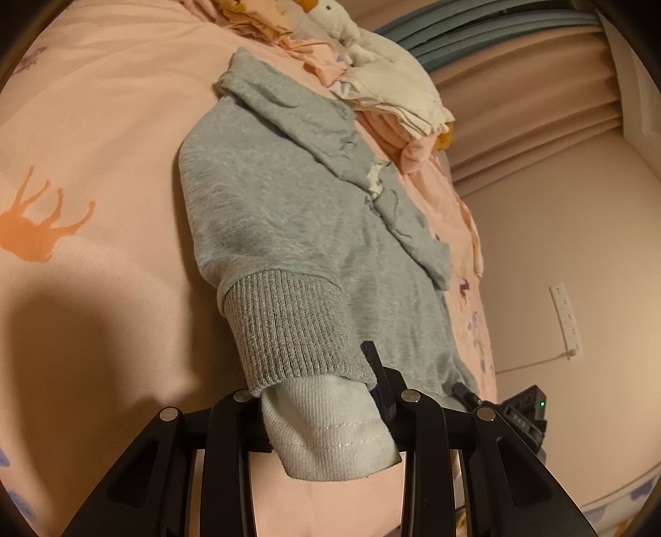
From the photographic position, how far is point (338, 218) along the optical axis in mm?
232

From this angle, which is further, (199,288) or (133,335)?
(199,288)

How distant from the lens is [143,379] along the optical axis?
0.077 metres

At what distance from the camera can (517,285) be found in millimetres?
1122

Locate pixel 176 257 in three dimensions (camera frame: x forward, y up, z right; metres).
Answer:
(0.108, 0.013, -0.075)

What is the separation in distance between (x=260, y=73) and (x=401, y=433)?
14.06 inches

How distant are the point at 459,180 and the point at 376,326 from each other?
5.625 ft

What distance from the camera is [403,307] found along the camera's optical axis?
25.4 centimetres

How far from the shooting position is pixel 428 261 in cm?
38.4

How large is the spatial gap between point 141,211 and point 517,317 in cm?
146.1

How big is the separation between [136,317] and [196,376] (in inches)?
1.45

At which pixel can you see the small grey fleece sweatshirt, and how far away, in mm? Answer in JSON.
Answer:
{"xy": [298, 215], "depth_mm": 183}

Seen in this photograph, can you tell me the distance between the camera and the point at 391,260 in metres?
0.284

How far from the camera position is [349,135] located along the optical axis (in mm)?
315

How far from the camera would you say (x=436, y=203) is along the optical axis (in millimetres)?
683

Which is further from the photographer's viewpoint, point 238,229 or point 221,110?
point 221,110

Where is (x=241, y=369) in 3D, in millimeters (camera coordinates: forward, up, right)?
(116, -43, -44)

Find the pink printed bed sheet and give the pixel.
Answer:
[103, 124]

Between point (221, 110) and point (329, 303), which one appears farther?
point (221, 110)
